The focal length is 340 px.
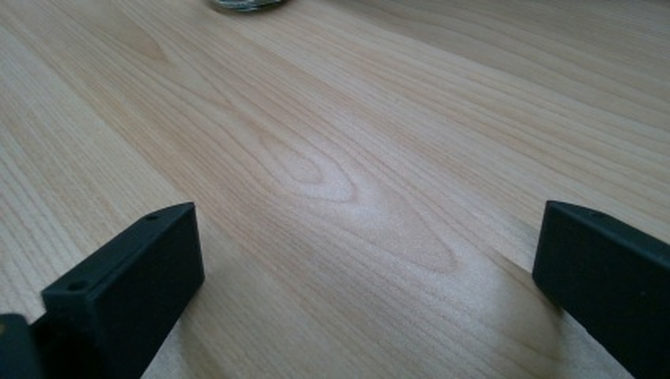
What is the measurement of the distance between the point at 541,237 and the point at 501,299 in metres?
0.031

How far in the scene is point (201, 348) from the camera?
9.7 centimetres

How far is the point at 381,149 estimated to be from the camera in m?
0.146

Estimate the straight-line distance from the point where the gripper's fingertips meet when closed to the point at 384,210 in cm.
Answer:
1.8

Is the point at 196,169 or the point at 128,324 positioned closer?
the point at 128,324

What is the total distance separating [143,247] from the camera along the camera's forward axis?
67 millimetres

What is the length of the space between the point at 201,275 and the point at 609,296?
0.100 metres

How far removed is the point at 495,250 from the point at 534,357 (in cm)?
3.4

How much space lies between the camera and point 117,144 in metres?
0.145

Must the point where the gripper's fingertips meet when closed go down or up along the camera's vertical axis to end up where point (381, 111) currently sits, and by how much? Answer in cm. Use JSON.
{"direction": "up", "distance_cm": 4.6}

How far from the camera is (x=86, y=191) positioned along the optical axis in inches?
5.12

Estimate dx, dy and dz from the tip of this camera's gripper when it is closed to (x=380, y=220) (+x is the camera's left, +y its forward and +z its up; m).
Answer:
(-0.008, 0.012, -0.003)

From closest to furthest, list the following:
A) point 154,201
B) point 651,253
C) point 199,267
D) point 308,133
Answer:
point 651,253 → point 199,267 → point 154,201 → point 308,133

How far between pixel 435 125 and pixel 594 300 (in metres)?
0.101

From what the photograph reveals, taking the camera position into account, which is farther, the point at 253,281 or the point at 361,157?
the point at 361,157

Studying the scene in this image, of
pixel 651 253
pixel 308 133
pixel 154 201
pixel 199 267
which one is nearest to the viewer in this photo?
pixel 651 253

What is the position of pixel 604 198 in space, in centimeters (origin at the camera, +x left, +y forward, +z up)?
(-10.6, 13.3, -0.3)

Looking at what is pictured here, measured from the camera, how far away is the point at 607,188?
0.446ft

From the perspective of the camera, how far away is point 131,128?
0.151 m

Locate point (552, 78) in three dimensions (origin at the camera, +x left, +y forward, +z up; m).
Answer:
(-0.116, 0.181, 0.060)

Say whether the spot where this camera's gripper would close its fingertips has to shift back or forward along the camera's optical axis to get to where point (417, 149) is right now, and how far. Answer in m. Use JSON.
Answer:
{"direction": "forward", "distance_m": 0.034}

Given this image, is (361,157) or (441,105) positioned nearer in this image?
(361,157)

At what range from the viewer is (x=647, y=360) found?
2.44 inches

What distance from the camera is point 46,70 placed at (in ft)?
0.578

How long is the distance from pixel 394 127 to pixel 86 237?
0.127 meters

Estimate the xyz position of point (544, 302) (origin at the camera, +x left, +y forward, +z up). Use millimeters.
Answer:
(-66, 107, -35)

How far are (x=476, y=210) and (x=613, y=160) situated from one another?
7.2 cm
